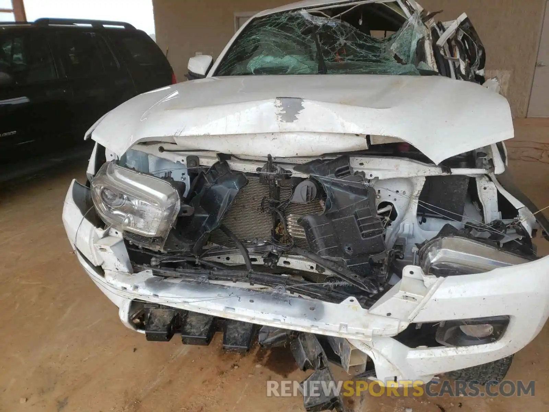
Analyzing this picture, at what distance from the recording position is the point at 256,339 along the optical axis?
2.07 metres

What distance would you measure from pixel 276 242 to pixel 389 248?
503 millimetres

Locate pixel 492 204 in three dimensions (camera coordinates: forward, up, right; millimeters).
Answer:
(1729, 7, 954)

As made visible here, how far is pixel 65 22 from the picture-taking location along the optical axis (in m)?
4.52

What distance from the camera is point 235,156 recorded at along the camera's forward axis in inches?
72.3

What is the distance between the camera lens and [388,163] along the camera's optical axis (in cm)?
169

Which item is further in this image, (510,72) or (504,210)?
(510,72)

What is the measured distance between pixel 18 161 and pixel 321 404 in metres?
3.75

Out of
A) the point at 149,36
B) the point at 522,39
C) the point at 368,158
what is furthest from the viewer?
the point at 522,39

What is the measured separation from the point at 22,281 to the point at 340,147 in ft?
8.21

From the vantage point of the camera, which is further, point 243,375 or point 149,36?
point 149,36

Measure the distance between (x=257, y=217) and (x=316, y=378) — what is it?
2.47 ft

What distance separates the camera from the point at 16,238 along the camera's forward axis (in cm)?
340

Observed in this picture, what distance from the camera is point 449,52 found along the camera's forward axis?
126 inches

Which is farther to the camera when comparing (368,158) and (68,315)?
(68,315)

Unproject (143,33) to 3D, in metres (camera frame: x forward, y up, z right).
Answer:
(5.37, 2.34, -1.78)

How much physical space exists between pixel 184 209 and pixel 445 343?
116 cm

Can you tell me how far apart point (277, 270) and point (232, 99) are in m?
0.82

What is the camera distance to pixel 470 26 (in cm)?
355

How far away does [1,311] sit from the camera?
2510 mm

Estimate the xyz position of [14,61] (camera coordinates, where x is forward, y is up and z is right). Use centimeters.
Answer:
(382, 139, -251)

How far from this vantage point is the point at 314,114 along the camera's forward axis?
159 centimetres

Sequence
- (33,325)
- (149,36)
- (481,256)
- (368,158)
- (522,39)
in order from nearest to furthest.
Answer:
1. (481,256)
2. (368,158)
3. (33,325)
4. (149,36)
5. (522,39)
